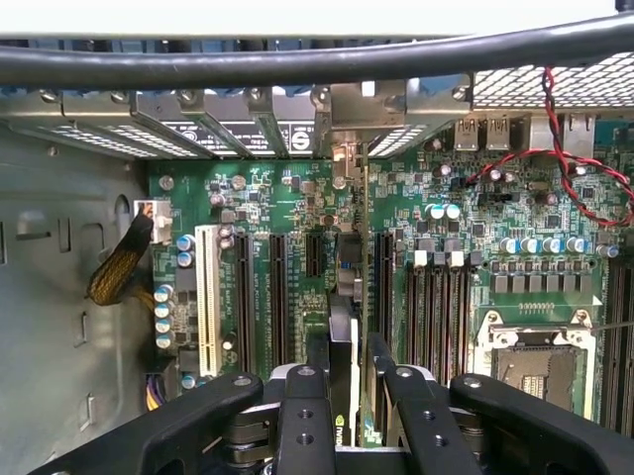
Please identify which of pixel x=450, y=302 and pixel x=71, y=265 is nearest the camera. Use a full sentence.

Of pixel x=450, y=302 and pixel x=71, y=265, the shallower in depth is pixel x=71, y=265.

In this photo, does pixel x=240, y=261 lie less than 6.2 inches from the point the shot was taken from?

Nope

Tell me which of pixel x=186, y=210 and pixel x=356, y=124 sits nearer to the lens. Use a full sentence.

In the comparison between pixel x=186, y=210 and pixel x=356, y=124, the closer to the camera is pixel x=356, y=124.

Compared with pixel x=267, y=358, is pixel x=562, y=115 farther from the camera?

Nope

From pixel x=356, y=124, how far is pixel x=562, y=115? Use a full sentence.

Between pixel x=356, y=124 and pixel x=562, y=115, the distance is 5.4 inches.

